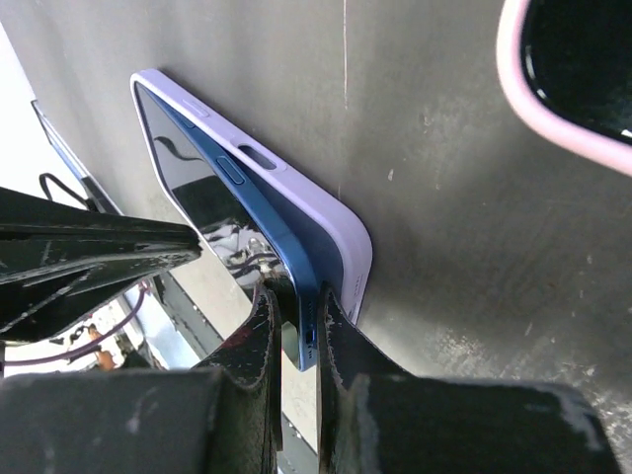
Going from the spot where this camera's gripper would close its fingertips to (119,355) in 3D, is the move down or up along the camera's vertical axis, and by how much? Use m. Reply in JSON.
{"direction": "down", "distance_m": 0.818}

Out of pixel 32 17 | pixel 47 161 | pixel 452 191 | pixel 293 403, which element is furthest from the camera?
pixel 47 161

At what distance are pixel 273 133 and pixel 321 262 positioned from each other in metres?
0.048

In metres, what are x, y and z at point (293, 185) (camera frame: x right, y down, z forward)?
(-0.007, -0.018, 0.127)

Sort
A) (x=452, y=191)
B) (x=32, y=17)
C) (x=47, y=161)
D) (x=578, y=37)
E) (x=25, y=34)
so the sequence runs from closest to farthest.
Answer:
(x=578, y=37), (x=452, y=191), (x=32, y=17), (x=25, y=34), (x=47, y=161)

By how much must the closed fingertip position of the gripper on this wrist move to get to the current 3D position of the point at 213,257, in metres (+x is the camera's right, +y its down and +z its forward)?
(-0.063, -0.009, 0.105)

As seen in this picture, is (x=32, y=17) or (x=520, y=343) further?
(x=32, y=17)

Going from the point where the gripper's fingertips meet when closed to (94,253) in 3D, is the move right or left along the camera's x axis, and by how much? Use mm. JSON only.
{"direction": "left", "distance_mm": 76}

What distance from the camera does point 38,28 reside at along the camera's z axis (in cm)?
34.1

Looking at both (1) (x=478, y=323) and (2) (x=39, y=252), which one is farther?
(2) (x=39, y=252)

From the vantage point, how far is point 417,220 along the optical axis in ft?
0.339

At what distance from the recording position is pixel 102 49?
0.234 m

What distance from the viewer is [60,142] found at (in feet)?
1.849

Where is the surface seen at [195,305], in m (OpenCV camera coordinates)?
(-0.115, 0.062, 0.366)

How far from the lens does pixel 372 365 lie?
0.076 metres

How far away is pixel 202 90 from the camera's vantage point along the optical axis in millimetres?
160

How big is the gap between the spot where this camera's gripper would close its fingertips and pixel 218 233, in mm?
53

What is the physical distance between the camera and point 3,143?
613 mm

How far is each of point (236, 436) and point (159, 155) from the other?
0.621 ft

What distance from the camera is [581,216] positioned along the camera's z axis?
0.234 feet

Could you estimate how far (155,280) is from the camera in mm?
419

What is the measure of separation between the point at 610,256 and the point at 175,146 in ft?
0.541

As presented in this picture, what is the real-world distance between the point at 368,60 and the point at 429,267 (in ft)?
0.184

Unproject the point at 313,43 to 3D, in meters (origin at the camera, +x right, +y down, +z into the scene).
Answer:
(-0.001, -0.052, 0.102)

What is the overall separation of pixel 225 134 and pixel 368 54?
7.1cm

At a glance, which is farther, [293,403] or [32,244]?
[32,244]

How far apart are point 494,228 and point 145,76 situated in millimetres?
164
